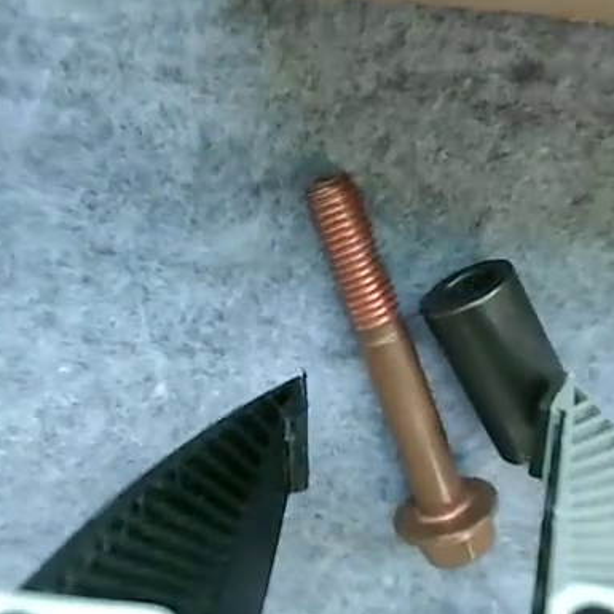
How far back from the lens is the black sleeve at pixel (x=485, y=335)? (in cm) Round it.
Approximately 12 centimetres.
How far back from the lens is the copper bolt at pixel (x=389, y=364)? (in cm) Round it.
Approximately 12 centimetres.
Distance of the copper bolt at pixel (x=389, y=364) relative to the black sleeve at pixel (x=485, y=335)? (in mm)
Just about 17 millimetres.
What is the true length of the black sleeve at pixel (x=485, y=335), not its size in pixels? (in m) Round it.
0.03 metres.
